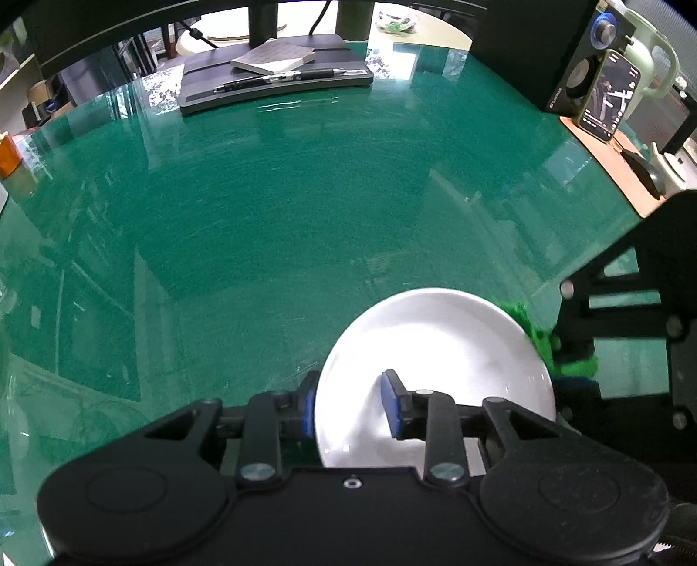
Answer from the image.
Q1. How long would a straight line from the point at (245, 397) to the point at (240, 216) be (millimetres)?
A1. 128

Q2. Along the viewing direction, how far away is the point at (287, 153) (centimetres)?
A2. 25.3

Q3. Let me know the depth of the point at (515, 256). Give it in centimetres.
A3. 23.5

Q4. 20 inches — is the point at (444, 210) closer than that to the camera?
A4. yes

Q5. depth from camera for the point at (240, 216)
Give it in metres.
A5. 0.220

